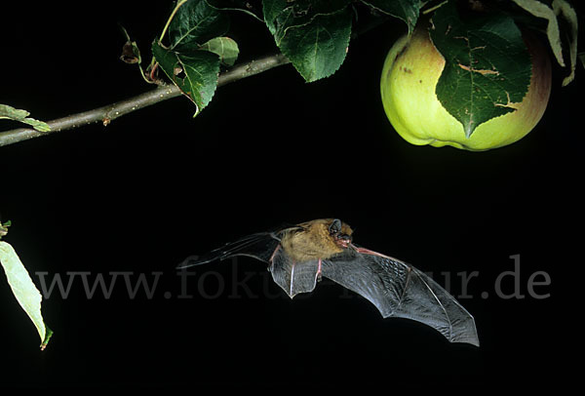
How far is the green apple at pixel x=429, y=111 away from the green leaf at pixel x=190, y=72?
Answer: 11.2 cm
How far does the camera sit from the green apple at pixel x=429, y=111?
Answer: 42.2 cm
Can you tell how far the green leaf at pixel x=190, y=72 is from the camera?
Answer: 40.2 cm
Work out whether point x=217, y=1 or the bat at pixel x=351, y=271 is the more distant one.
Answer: the bat at pixel x=351, y=271
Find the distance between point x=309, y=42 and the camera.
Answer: 38.9 cm
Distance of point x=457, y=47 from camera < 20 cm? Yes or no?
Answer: no
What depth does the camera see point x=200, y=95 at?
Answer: 40.1 cm
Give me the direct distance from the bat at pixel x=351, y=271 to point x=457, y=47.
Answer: 20.1 cm
